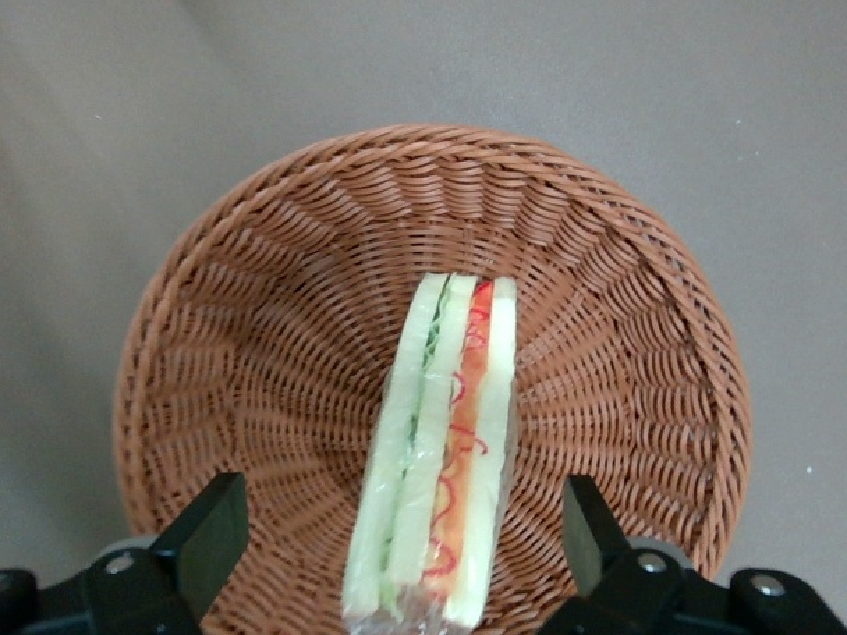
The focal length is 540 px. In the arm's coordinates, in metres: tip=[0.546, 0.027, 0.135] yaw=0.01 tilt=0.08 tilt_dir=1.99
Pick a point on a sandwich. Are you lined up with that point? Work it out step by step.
Sandwich: at (446, 429)
Spot straight below the gripper: (419, 438)
Gap right in the picture ≈ 0.009 m
Gap up in the picture ≈ 0.002 m
Picture right, in the arm's axes = (cos(yaw), sin(yaw)) = (cos(0.01), sin(0.01)) = (1.000, 0.010)
Picture up, in the arm's axes = (-sin(yaw), cos(yaw)) = (-0.010, 1.000)
Move = gap right × picture right + gap up × picture up = 0.009 × (1.000, 0.010) + 0.002 × (-0.010, 1.000) = (0.009, 0.002) m
Goal = tip + move = (0.546, 0.027) + (0.009, 0.002) = (0.555, 0.029) m
Length of the move = √(0.009² + 0.002²) = 0.009 m
Lined up (within 0.02 m)? 0.009 < 0.02, so yes
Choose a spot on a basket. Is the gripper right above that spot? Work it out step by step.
Basket: at (266, 346)
Spot straight below the gripper: (419, 438)
Gap right in the picture ≈ -0.088 m
Gap up in the picture ≈ 0.022 m
Picture right, in the arm's axes = (cos(yaw), sin(yaw)) = (cos(0.01), sin(0.01)) = (1.000, 0.010)
Picture up, in the arm's axes = (-sin(yaw), cos(yaw)) = (-0.010, 1.000)
Move = gap right × picture right + gap up × picture up = -0.088 × (1.000, 0.010) + 0.022 × (-0.010, 1.000) = (-0.088, 0.021) m
Goal = tip + move = (0.546, 0.027) + (-0.088, 0.021) = (0.458, 0.048) m
Length of the move = √((-0.088)² + 0.021²) = 0.090 m
Lined up (within 0.02 m)? 0.090 ≥ 0.02, so no
